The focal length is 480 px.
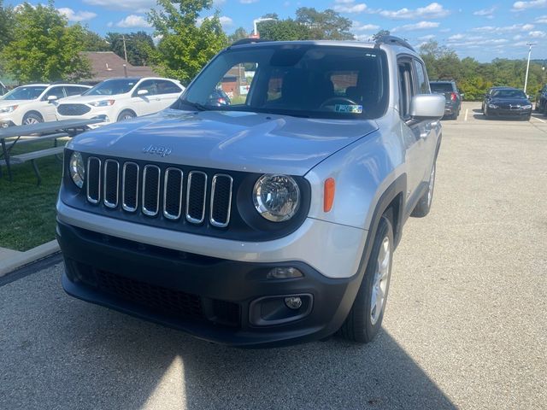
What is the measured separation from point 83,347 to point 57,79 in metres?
26.1

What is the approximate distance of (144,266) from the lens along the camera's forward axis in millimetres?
2502

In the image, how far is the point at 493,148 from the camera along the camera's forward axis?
1270 centimetres

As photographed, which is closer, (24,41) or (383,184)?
(383,184)

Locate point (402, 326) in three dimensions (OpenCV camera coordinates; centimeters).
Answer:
(93, 88, 345)

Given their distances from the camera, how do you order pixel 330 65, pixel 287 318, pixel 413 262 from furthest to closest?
pixel 413 262 > pixel 330 65 > pixel 287 318

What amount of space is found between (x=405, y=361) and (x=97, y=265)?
197cm

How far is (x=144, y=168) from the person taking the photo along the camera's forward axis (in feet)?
8.51

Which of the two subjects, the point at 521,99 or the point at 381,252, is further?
the point at 521,99

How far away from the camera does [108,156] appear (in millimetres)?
2738

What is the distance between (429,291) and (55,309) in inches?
117

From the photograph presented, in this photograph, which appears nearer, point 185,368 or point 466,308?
point 185,368

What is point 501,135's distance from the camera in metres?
15.9

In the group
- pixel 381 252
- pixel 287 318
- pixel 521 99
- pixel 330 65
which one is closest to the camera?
pixel 287 318

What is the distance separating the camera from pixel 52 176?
8.17m

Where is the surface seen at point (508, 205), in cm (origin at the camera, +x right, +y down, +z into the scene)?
(334, 1, 677)

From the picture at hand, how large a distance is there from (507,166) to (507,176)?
43.6 inches

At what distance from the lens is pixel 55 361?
297 cm

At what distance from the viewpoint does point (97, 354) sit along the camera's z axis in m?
3.03

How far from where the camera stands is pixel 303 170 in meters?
2.30

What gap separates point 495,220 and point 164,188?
4.88m

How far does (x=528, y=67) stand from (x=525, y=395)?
50.8 meters

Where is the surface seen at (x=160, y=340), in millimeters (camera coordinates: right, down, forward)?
(-757, 905, 3193)
